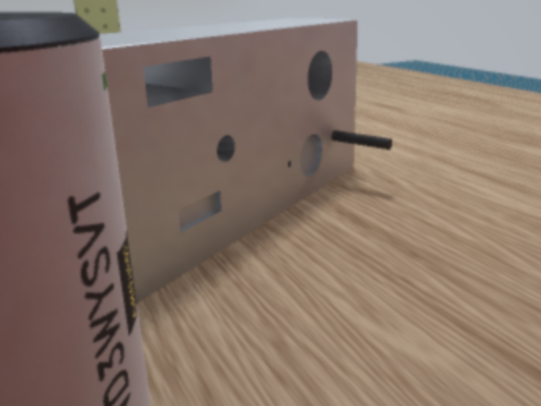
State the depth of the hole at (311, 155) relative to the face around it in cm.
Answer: 0.4
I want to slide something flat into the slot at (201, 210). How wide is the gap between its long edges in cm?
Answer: 1.1
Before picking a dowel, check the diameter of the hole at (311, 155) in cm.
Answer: 2.8
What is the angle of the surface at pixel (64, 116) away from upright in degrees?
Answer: 0
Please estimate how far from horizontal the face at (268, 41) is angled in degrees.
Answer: 90
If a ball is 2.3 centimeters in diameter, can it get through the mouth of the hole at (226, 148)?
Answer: no
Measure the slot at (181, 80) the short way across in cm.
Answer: 1.6
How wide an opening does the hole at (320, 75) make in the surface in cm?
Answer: 3.1
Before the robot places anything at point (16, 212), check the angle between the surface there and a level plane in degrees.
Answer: 90
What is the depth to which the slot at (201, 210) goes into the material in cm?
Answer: 0.4
